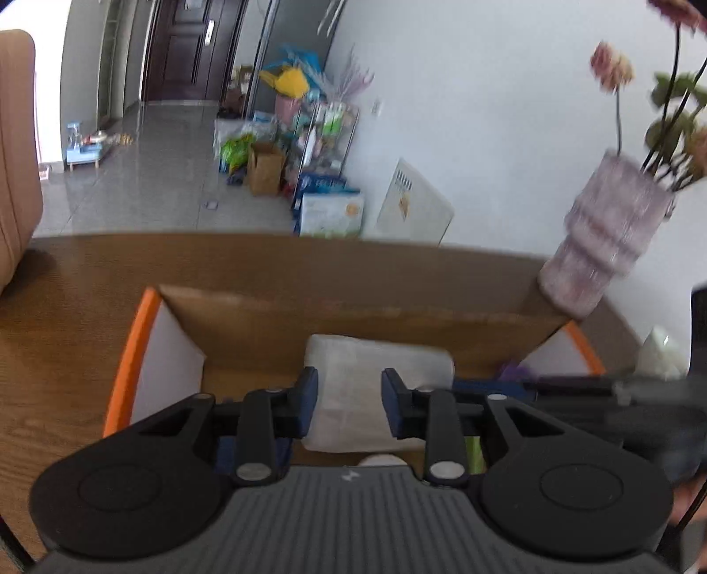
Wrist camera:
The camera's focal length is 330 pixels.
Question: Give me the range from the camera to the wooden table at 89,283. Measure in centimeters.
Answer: 21.5 centimeters

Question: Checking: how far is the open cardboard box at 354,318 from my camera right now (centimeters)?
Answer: 19.3 centimeters

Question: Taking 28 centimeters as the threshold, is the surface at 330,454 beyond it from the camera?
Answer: no

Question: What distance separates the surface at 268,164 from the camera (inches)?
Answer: 70.7 inches

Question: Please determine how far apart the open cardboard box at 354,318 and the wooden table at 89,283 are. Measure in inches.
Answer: 8.9 inches

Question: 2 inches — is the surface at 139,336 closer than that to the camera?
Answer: no

